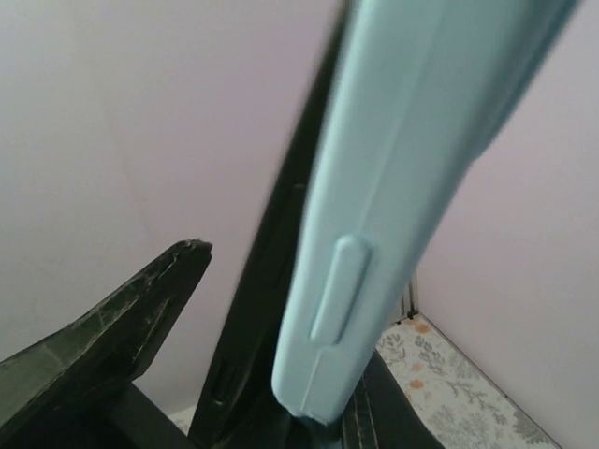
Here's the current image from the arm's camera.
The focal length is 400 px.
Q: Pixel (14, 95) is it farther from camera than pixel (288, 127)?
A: no
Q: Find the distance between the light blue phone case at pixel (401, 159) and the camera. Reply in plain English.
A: Judging by eye, the light blue phone case at pixel (401, 159) is 4.0 centimeters from the camera.
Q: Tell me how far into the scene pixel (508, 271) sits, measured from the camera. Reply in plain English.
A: Pixel (508, 271) is at a depth of 52.7 centimeters.
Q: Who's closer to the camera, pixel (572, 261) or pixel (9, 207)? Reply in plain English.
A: Of pixel (572, 261) and pixel (9, 207), the lower depth value goes to pixel (572, 261).
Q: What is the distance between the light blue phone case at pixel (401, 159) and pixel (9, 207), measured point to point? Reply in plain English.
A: Between the light blue phone case at pixel (401, 159) and pixel (9, 207), the distance is 68.2 centimeters.
